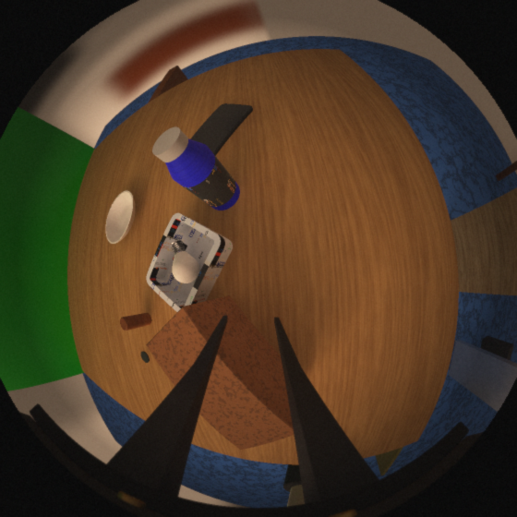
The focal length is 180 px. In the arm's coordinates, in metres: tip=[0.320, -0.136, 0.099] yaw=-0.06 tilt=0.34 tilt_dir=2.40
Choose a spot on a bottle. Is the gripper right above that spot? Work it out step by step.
Bottle: at (197, 169)
Where the gripper would land: (270, 303)
Gap right in the image: about -0.050 m
Gap up in the image: about 0.121 m
Image right, in the arm's axes = (cos(yaw), sin(yaw)) = (cos(-0.06), sin(-0.06)) = (0.998, -0.060)
Image up, in the arm's axes = (-sin(yaw), cos(yaw)) = (0.060, 0.998)
Move = gap right * image right + gap up * image up = -0.050 * (0.998, -0.060) + 0.121 * (0.060, 0.998) = (-0.043, 0.124) m
Goal = tip + move = (0.320, -0.136) + (-0.043, 0.124) = (0.277, -0.012) m
Distance to move = sqrt((-0.043)^2 + 0.124^2) = 0.131 m
Lined up (within 0.02 m)? 0.131 >= 0.02, so no
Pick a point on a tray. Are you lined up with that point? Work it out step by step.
Tray: at (196, 248)
Where the gripper would land: (270, 303)
Gap right in the image: about -0.099 m
Gap up in the image: about 0.063 m
Image right, in the arm's axes = (cos(yaw), sin(yaw)) = (cos(-0.06), sin(-0.06)) = (0.998, -0.060)
Image up, in the arm's axes = (-sin(yaw), cos(yaw)) = (0.060, 0.998)
Move = gap right * image right + gap up * image up = -0.099 * (0.998, -0.060) + 0.063 * (0.060, 0.998) = (-0.095, 0.069) m
Goal = tip + move = (0.320, -0.136) + (-0.095, 0.069) = (0.225, -0.067) m
Distance to move = sqrt((-0.095)^2 + 0.069^2) = 0.117 m
Lined up (within 0.02 m)? 0.117 >= 0.02, so no
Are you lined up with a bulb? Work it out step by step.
Bulb: at (184, 264)
Where the gripper would land: (270, 303)
Gap right in the image: about -0.094 m
Gap up in the image: about 0.040 m
Image right, in the arm's axes = (cos(yaw), sin(yaw)) = (cos(-0.06), sin(-0.06)) = (0.998, -0.060)
Image up, in the arm's axes = (-sin(yaw), cos(yaw)) = (0.060, 0.998)
Move = gap right * image right + gap up * image up = -0.094 * (0.998, -0.060) + 0.040 * (0.060, 0.998) = (-0.091, 0.046) m
Goal = tip + move = (0.320, -0.136) + (-0.091, 0.046) = (0.229, -0.090) m
Distance to move = sqrt((-0.091)^2 + 0.046^2) = 0.102 m
Lined up (within 0.02 m)? 0.102 >= 0.02, so no
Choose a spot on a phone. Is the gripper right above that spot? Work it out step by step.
Phone: at (222, 126)
Where the gripper would land: (270, 303)
Gap right in the image: about -0.080 m
Gap up in the image: about 0.271 m
Image right, in the arm's axes = (cos(yaw), sin(yaw)) = (cos(-0.06), sin(-0.06)) = (0.998, -0.060)
Image up, in the arm's axes = (-sin(yaw), cos(yaw)) = (0.060, 0.998)
Move = gap right * image right + gap up * image up = -0.080 * (0.998, -0.060) + 0.271 * (0.060, 0.998) = (-0.064, 0.275) m
Goal = tip + move = (0.320, -0.136) + (-0.064, 0.275) = (0.256, 0.139) m
Distance to move = sqrt((-0.064)^2 + 0.275^2) = 0.282 m
Lined up (within 0.02 m)? 0.282 >= 0.02, so no
